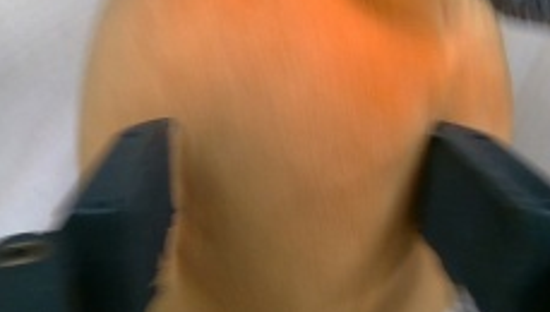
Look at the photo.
The orange plush at (287, 51) lies at roughly 11cm from the camera.
Point (30, 262) lies at roughly 6cm from the camera.
Point (260, 274) lies at roughly 12cm from the camera.
Point (431, 104) lies at roughly 11cm from the camera.
Point (258, 94) lies at roughly 11cm from the camera.
Point (22, 174) lies at roughly 19cm from the camera.
The z-distance from the camera to point (255, 85) is 11cm.
